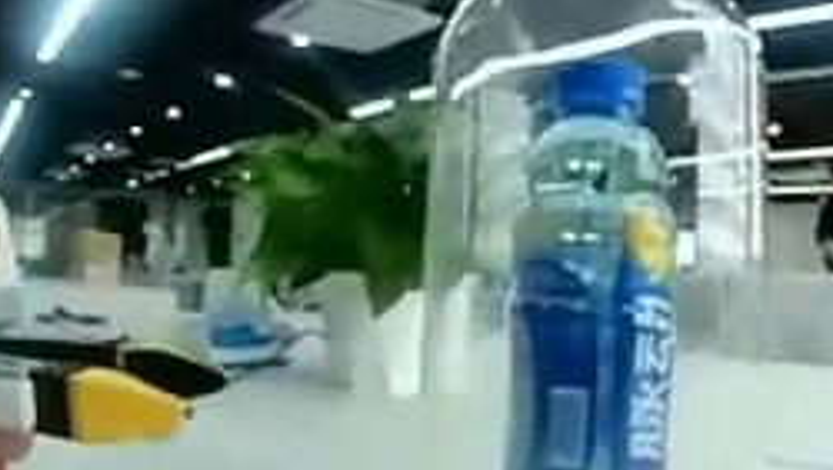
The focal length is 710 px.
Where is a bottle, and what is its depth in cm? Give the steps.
Position in the image: (598, 225)
Endpoints: (511, 307), (670, 311)
Apparent span = √((670 - 511)² + (311 - 307)²) = 159 px
Real span ≈ 6.5 cm
Distance from the camera = focal length × real span / apparent span = 710 × 6.5 / 159 = 29.0 cm
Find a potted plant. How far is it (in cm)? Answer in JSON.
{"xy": [344, 185], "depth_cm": 65.1}
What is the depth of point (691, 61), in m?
0.285
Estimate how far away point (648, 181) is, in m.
0.284
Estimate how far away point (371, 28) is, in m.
4.287
